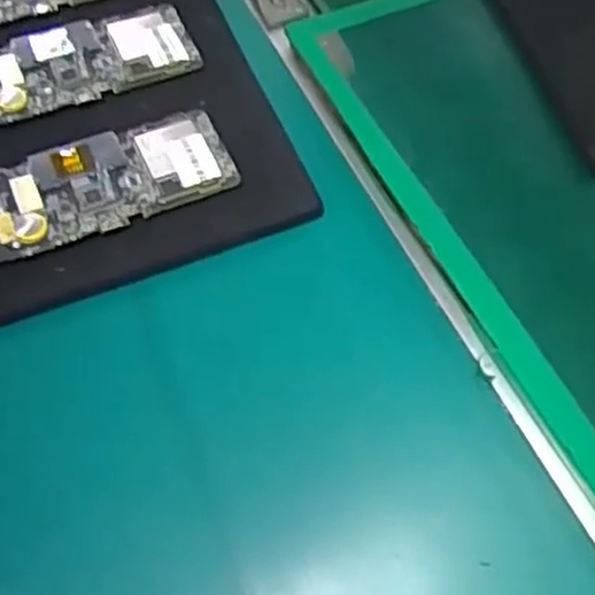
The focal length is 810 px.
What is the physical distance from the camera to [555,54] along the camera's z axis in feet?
1.884

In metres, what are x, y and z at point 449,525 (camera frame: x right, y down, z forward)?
(0.083, 0.125, 0.434)

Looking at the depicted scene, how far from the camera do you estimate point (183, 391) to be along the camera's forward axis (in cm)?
48.1

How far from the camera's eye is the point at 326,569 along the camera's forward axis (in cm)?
44.4

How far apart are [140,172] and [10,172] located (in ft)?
0.264

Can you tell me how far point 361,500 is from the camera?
452mm

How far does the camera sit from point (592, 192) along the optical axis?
503 millimetres

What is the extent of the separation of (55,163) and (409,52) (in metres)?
0.256

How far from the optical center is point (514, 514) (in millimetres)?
423

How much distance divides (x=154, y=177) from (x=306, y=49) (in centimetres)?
15.7

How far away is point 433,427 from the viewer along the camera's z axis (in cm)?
45.3

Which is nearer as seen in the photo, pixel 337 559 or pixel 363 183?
pixel 337 559

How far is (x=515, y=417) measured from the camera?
43.5cm

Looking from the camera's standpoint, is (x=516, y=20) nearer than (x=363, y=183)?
No

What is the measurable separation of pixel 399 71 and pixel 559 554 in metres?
0.340

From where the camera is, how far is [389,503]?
448 millimetres

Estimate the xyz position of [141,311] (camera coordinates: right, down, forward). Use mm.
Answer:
(-93, 9, 494)

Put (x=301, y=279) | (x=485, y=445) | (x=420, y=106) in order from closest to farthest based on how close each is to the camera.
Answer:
(x=485, y=445)
(x=301, y=279)
(x=420, y=106)

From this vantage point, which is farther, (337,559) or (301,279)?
(301,279)

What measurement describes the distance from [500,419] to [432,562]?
0.086 metres

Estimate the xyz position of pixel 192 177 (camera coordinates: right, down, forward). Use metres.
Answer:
(-0.067, -0.077, 0.523)

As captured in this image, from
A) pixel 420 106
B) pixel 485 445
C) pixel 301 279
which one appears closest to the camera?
pixel 485 445

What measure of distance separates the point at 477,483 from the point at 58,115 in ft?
1.189
